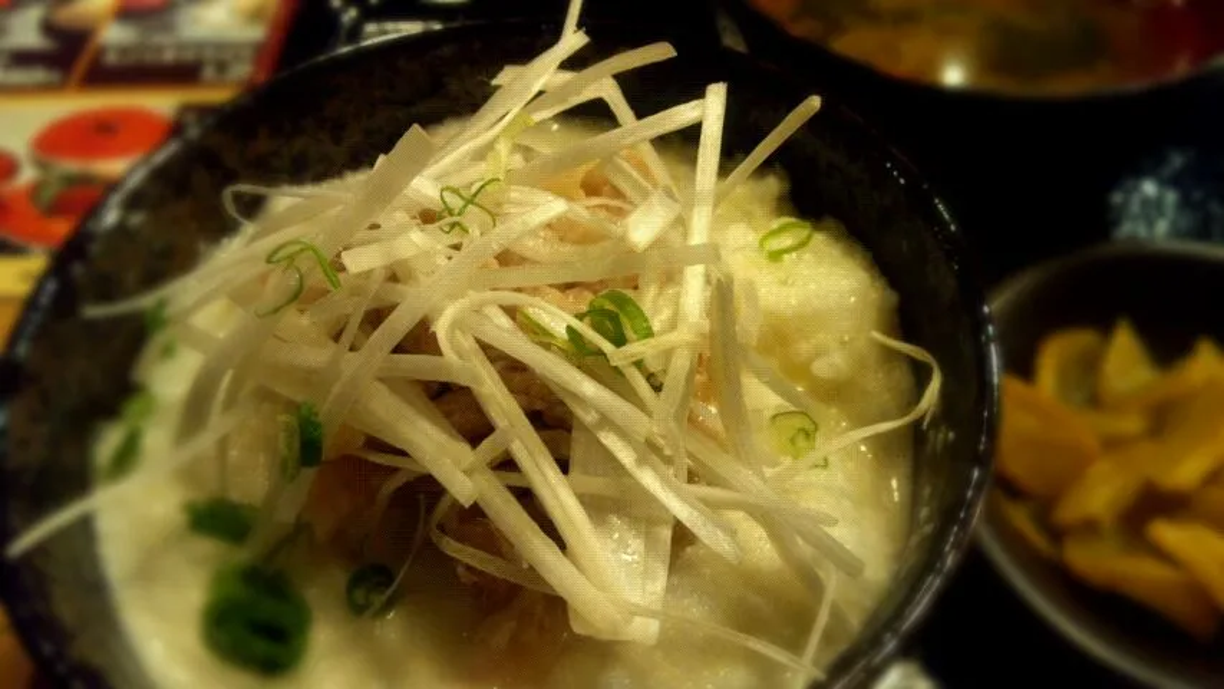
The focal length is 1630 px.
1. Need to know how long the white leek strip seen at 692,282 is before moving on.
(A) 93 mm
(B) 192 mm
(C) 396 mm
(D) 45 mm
D
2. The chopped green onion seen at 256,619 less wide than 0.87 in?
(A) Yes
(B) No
A
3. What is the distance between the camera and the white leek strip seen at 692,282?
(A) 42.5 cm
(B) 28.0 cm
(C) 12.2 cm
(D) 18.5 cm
D
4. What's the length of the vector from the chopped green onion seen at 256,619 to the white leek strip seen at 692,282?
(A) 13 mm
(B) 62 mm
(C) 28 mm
B
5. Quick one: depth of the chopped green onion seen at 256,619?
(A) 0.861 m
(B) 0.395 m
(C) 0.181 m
C
